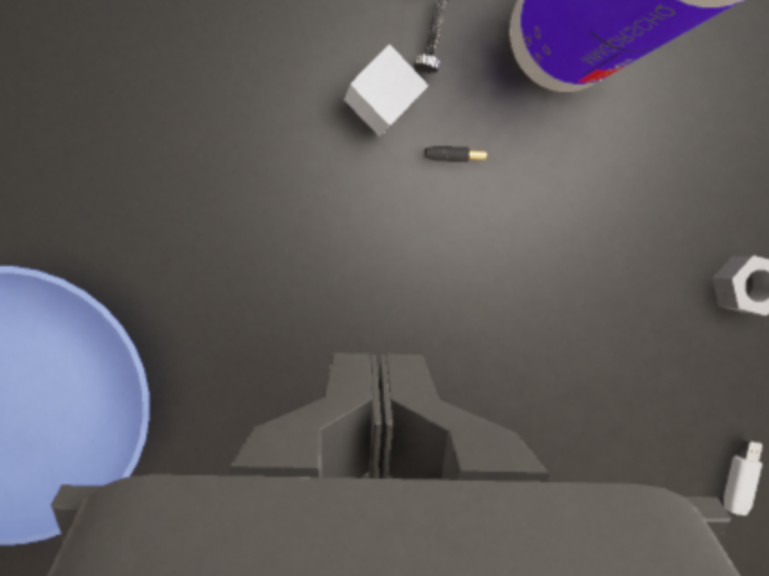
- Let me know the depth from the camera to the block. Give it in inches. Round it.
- 12 inches
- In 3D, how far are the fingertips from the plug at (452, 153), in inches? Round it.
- 9 inches
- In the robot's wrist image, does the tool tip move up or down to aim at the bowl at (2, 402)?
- down
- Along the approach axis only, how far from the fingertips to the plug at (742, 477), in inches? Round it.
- 6 inches
